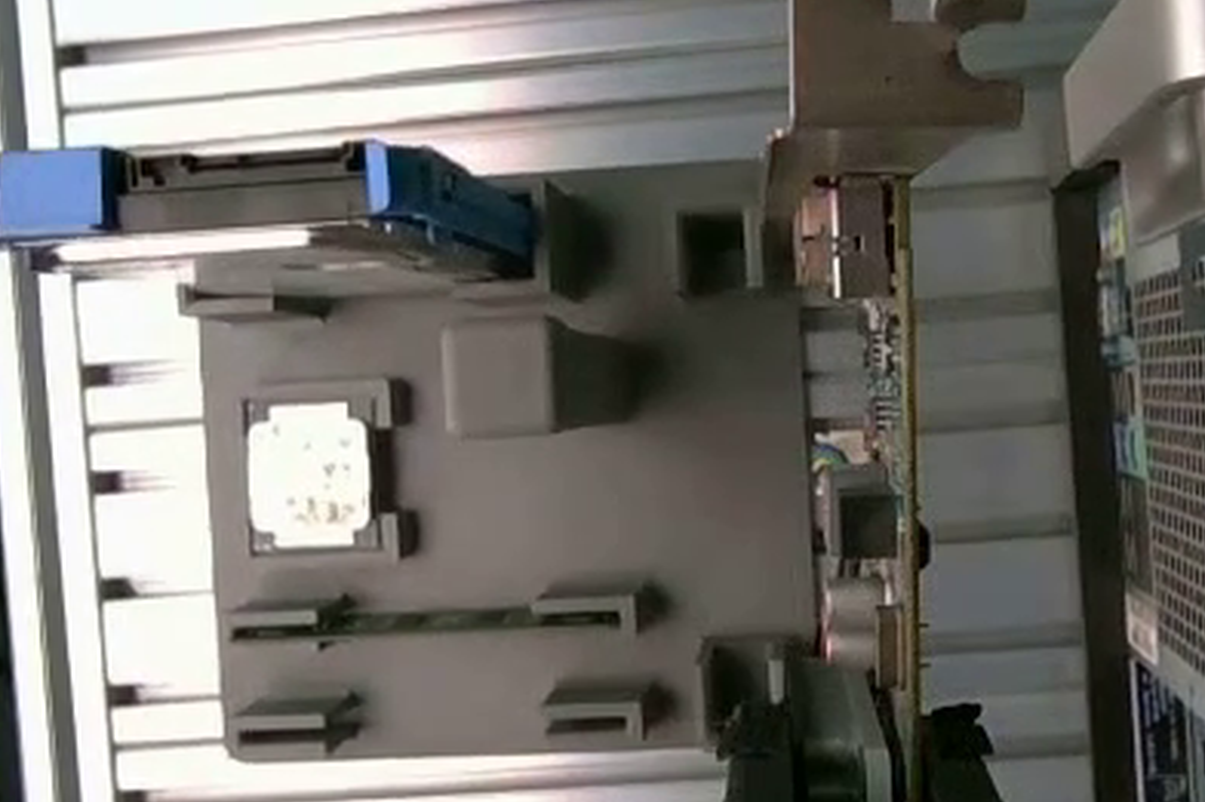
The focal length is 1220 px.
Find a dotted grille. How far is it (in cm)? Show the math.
Location: (1181, 364)
Edges: (1177, 274), (1203, 673)
Size in the image = √((1203 − 1177)² + (673 − 274)²) = 400 px
True size ≈ 10.7 cm
Depth = focal length × true size / size in the image = 1220 × 10.7 / 400 = 32.6 cm
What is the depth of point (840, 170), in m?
0.14
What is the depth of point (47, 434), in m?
0.45
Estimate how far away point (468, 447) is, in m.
0.44
